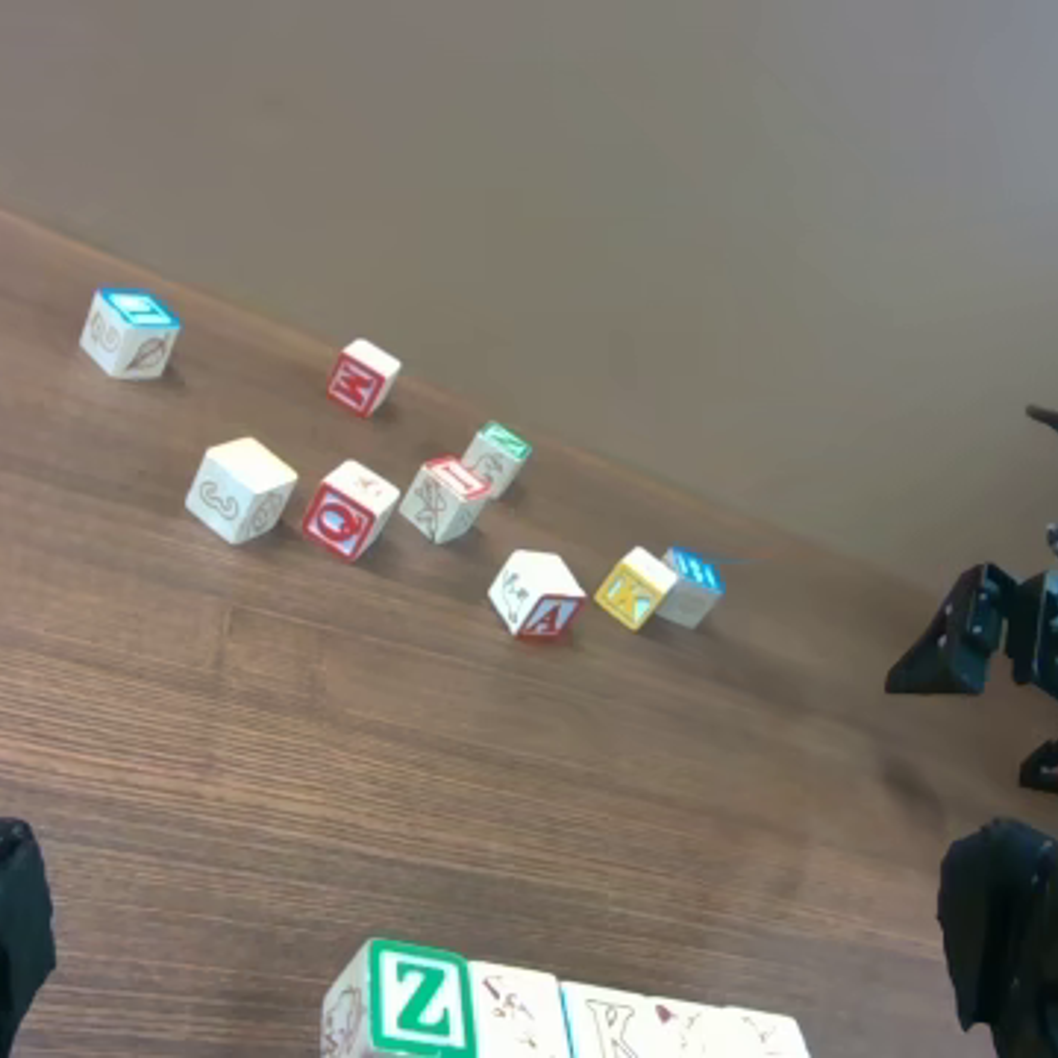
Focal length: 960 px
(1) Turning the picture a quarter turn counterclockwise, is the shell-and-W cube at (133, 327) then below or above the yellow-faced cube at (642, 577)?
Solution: below
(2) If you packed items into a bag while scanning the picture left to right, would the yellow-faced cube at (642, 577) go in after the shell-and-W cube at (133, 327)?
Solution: yes
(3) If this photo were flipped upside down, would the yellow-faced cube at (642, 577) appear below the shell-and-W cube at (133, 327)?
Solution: no
